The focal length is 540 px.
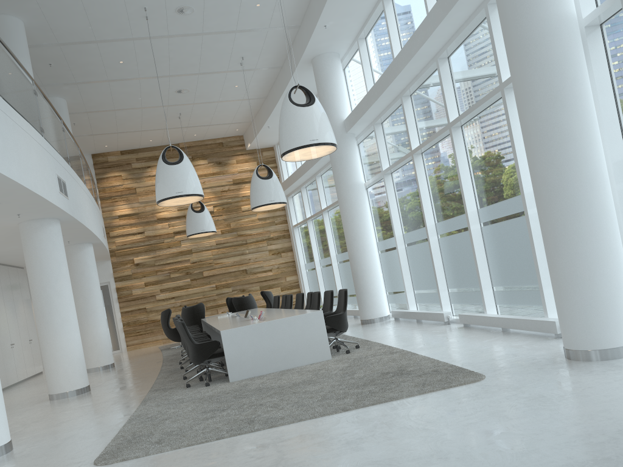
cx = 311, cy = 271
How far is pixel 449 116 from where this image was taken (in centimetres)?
836

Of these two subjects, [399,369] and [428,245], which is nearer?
[399,369]

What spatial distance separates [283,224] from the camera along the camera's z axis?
19260 millimetres

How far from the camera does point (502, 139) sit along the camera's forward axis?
732 cm

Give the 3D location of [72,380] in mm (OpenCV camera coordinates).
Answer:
(-4088, 1875, 9236)

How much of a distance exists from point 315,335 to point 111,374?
19.2ft

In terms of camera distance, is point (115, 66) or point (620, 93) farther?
point (115, 66)

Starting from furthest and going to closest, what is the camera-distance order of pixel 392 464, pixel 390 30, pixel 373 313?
pixel 373 313
pixel 390 30
pixel 392 464

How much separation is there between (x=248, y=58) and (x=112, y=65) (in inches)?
122

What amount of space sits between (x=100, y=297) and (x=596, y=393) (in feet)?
38.5

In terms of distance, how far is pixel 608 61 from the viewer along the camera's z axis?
5219 mm

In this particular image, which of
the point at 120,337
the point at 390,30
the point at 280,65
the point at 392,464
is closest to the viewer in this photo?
the point at 392,464

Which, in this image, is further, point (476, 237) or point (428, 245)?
point (428, 245)

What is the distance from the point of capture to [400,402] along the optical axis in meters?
4.76

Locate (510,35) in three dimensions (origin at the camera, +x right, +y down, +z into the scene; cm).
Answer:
(189, -224, 514)

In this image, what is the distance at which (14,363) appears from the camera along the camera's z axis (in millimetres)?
13478

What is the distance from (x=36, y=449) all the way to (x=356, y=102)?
9.96 m

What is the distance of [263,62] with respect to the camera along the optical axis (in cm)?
1330

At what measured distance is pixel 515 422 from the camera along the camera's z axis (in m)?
3.66

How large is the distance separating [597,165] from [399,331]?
5309 mm

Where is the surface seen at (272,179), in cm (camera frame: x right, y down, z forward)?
(-92, -215, 1263)

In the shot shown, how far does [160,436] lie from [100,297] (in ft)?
29.4

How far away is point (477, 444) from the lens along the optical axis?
11.1 ft
